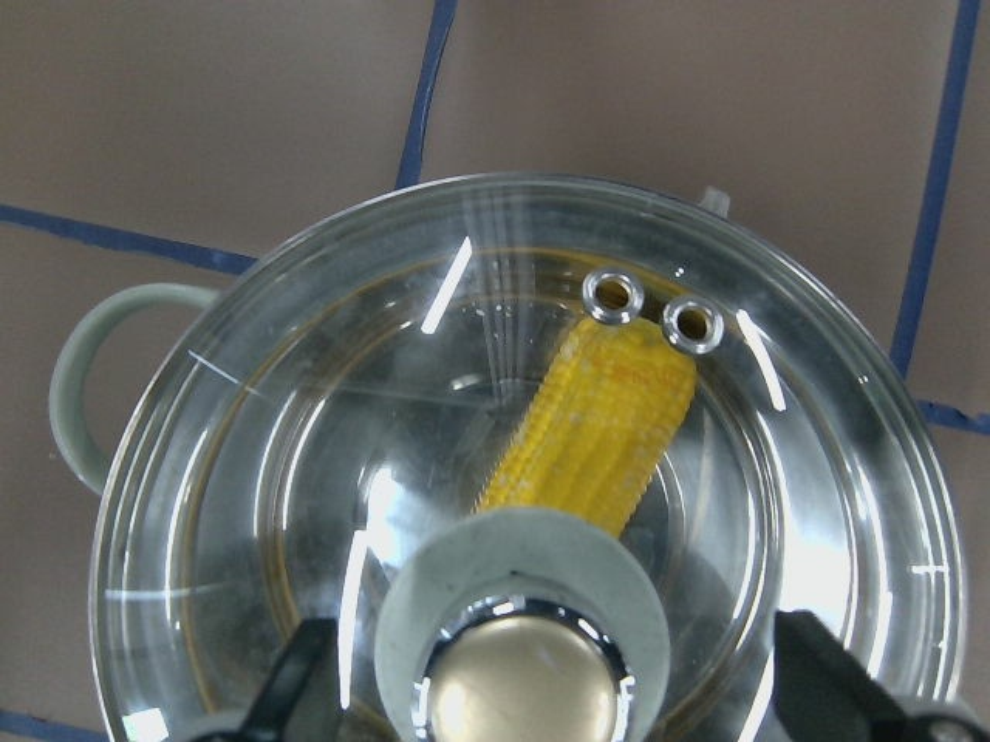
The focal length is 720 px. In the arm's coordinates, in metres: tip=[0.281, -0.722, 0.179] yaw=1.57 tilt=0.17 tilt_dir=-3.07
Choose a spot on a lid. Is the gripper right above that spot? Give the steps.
Lid: at (320, 432)
Where the gripper would land: (551, 629)
Offset right in the image ≈ -0.080 m
Offset up in the image ≈ 0.043 m
Image right, in the arm's axes = (cos(yaw), sin(yaw)) = (cos(1.57), sin(1.57)) = (0.001, 1.000)
Image up, in the arm's axes = (-sin(yaw), cos(yaw)) = (-1.000, 0.001)
Move = offset right · image right + offset up · image up = -0.080 · (0.001, 1.000) + 0.043 · (-1.000, 0.001) = (-0.043, -0.080) m
Goal = tip + move = (0.281, -0.722) + (-0.043, -0.080) = (0.238, -0.802) m
Length of the move = √((-0.043)² + (-0.080)²) = 0.091 m
Lined up (within 0.02 m)? 0.091 ≥ 0.02, so no
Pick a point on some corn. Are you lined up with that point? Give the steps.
Corn: at (610, 405)
Where the gripper would land: (551, 629)
Offset right in the image ≈ 0.025 m
Offset up in the image ≈ 0.050 m
Image right, in the arm's axes = (cos(yaw), sin(yaw)) = (cos(1.57), sin(1.57)) = (0.001, 1.000)
Image up, in the arm's axes = (-sin(yaw), cos(yaw)) = (-1.000, 0.001)
Move = offset right · image right + offset up · image up = 0.025 · (0.001, 1.000) + 0.050 · (-1.000, 0.001) = (-0.050, 0.025) m
Goal = tip + move = (0.281, -0.722) + (-0.050, 0.025) = (0.231, -0.697) m
Length of the move = √((-0.050)² + 0.025²) = 0.056 m
Lined up (within 0.02 m)? 0.056 ≥ 0.02, so no
